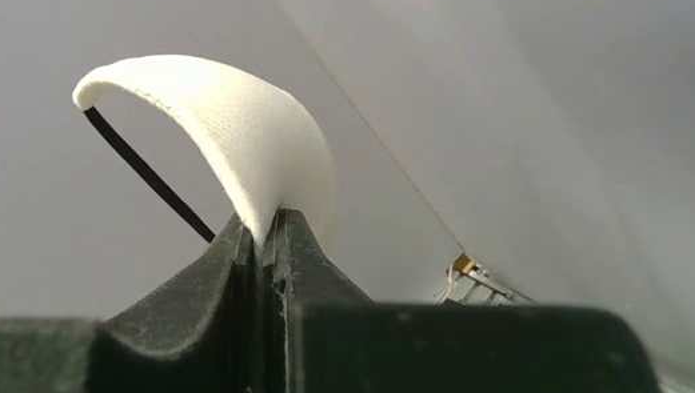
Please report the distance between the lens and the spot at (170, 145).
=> 21.0 inches
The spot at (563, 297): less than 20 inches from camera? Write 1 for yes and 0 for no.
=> 0
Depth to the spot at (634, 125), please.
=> 13.6 inches
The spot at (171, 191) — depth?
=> 21.5 inches
